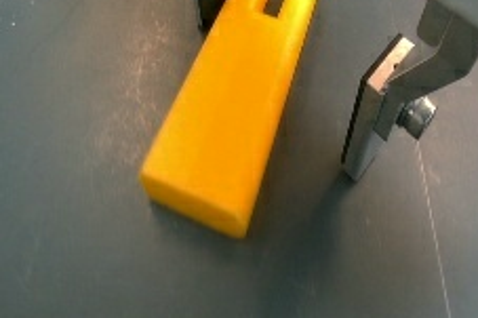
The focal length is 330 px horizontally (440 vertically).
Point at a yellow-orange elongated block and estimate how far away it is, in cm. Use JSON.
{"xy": [207, 163], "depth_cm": 11.4}
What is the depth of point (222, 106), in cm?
12.6
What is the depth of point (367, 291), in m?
0.112
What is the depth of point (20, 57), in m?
0.154
